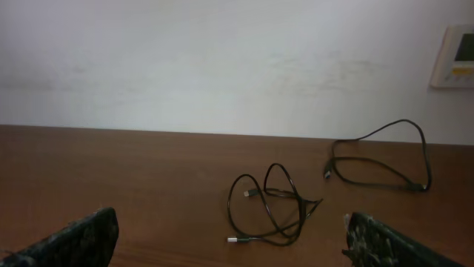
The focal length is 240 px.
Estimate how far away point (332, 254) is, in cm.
30.4
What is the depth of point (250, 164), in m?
0.510
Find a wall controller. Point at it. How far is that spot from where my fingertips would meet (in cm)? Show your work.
Where the fingertips would meet: at (234, 221), depth ≈ 9.5 cm
Wall controller: at (453, 73), depth ≈ 50.2 cm
Forward = object depth − fingertip depth = 50.2 − 9.5 = 40.7 cm
Right of the fingertips ≈ 46.1 cm
Down from the fingertips ≈ -16.1 cm
Total distance = √(forward² + right² + down²) = √(40.7² + 46.1² + (-16.1)²) = 63.6 cm
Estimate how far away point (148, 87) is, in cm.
63.6
